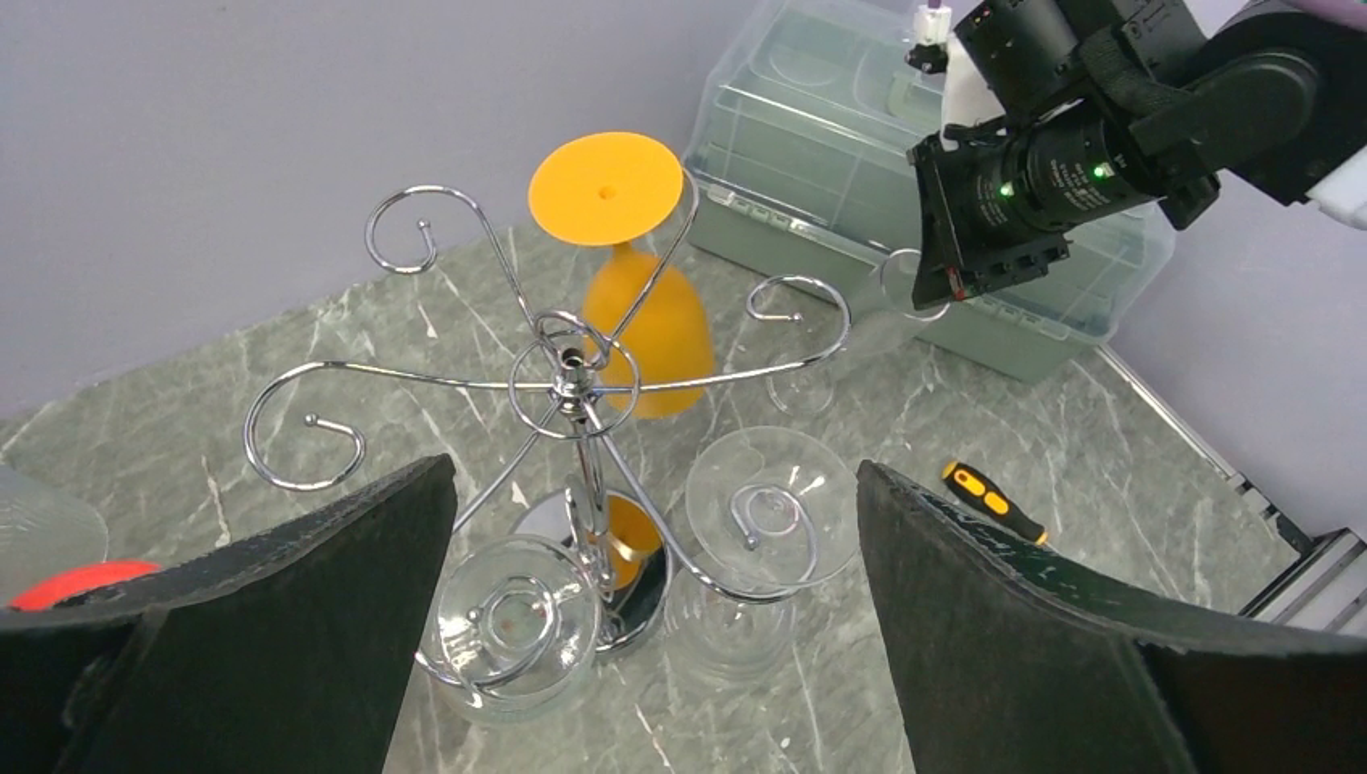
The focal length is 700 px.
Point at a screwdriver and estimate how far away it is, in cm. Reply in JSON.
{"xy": [971, 484], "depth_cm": 62.5}
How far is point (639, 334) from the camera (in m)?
0.40
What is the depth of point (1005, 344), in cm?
66.6
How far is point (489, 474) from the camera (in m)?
0.62
